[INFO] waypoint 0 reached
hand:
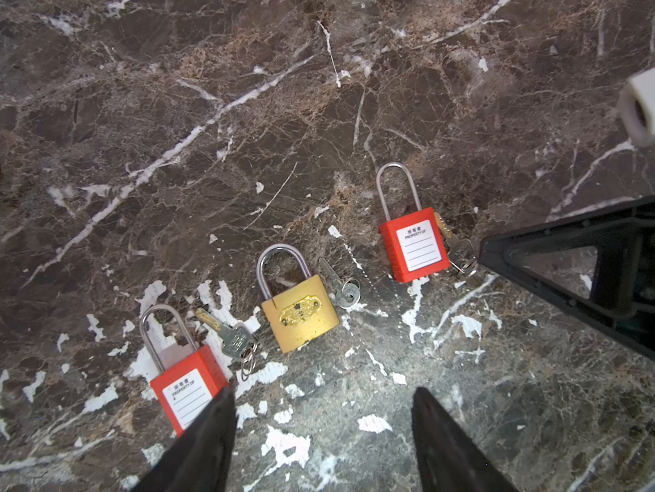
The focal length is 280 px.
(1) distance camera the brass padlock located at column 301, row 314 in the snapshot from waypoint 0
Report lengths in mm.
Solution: Looking through the camera, the brass padlock located at column 301, row 314 in the snapshot from waypoint 0 is about 200 millimetres away.
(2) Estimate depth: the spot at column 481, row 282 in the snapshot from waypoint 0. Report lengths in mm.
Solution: The depth of the spot at column 481, row 282 in the snapshot from waypoint 0 is 234 millimetres.
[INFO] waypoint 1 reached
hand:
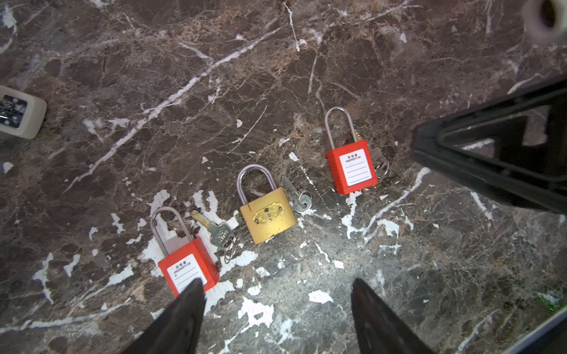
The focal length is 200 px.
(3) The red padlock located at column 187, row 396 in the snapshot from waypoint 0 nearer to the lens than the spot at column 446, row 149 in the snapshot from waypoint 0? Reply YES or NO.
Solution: YES
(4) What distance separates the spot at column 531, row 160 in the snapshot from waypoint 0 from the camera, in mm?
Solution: From where the picture was taken, the spot at column 531, row 160 in the snapshot from waypoint 0 is about 244 millimetres away.
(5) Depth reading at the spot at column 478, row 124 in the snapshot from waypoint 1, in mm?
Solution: The spot at column 478, row 124 in the snapshot from waypoint 1 is at a depth of 119 millimetres.
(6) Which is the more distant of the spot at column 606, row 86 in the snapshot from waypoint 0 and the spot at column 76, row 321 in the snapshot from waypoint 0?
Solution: Of the spot at column 606, row 86 in the snapshot from waypoint 0 and the spot at column 76, row 321 in the snapshot from waypoint 0, the one farther from the camera is the spot at column 606, row 86 in the snapshot from waypoint 0.
